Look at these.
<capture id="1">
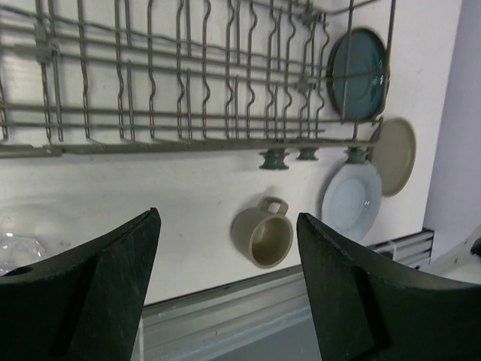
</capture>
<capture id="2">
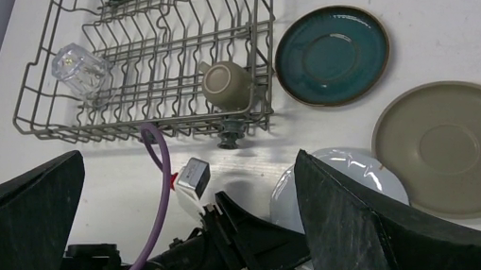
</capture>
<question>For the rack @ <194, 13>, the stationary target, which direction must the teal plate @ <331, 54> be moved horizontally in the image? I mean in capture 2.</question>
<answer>left</answer>
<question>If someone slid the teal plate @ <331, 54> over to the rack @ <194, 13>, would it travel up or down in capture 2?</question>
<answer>up</answer>
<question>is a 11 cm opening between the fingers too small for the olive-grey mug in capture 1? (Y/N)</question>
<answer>N</answer>
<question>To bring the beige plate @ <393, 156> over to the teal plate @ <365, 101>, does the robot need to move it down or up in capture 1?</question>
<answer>up</answer>
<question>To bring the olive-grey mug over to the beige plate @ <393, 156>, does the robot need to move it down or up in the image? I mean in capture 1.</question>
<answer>up</answer>
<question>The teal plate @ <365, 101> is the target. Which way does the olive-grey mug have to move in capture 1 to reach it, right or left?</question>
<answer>right</answer>
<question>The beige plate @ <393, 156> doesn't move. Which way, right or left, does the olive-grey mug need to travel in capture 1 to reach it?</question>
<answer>right</answer>
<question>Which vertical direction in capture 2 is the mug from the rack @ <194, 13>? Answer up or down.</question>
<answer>down</answer>
